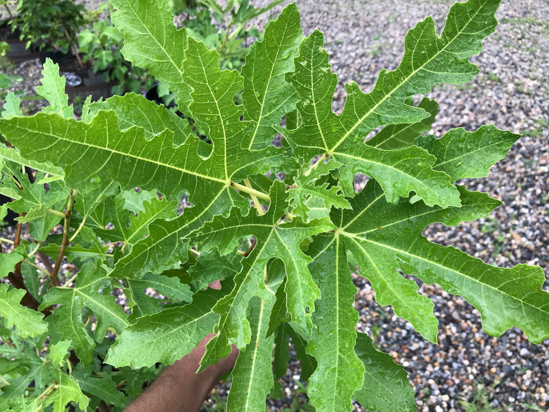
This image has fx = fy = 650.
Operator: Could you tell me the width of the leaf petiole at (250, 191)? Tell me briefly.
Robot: Probably around 0.4 centimetres.
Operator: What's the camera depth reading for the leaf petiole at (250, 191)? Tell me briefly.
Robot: About 46.2 centimetres from the camera.
